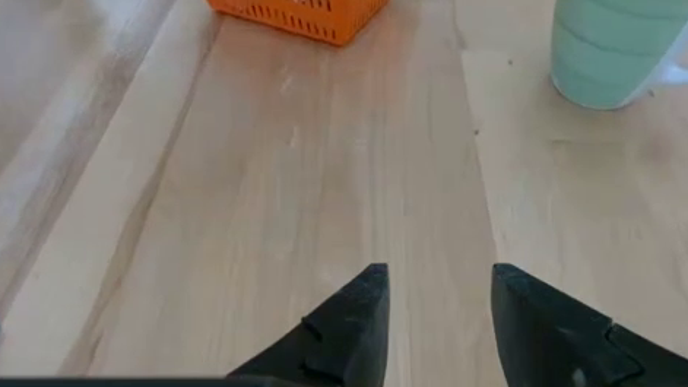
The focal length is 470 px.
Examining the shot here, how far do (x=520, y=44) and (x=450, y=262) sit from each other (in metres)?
0.212

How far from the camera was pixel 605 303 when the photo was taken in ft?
0.710

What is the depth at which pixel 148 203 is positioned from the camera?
0.272 m

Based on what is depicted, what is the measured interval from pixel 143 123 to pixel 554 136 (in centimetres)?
26.2

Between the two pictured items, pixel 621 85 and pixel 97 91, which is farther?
pixel 97 91

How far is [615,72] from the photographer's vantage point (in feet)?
0.894

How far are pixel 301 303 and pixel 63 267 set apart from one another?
0.398 ft

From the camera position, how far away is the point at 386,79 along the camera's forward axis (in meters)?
0.336

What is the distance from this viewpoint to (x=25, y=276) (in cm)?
24.5

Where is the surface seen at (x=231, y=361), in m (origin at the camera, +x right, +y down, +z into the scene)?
(-0.049, 0.073, 0.211)

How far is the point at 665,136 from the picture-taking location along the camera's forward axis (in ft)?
0.940

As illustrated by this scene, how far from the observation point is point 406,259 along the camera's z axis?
239 mm

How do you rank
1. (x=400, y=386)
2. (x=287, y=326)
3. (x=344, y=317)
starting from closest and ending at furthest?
(x=344, y=317) < (x=400, y=386) < (x=287, y=326)

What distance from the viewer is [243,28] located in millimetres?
385

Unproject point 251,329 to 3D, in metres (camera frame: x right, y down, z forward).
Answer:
(-0.041, 0.062, 0.220)

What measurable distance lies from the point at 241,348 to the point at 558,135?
0.740ft

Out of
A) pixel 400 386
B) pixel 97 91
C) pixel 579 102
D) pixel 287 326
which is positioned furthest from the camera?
pixel 97 91

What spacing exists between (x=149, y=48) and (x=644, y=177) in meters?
0.354

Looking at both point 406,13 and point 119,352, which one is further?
point 406,13

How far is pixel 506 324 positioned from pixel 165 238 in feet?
0.676

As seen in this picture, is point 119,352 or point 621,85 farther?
point 621,85

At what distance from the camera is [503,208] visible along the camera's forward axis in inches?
10.09

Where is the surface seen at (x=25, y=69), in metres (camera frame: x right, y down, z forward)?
(-0.224, -0.088, 0.358)
